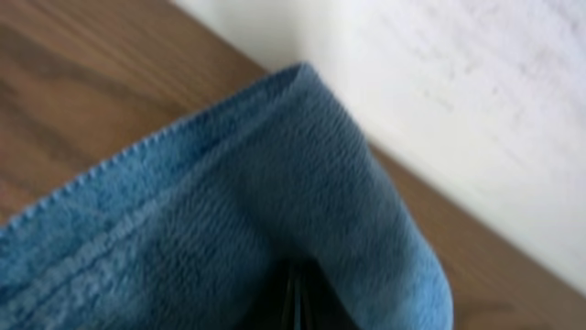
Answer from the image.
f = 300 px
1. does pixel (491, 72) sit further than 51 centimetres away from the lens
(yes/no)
no
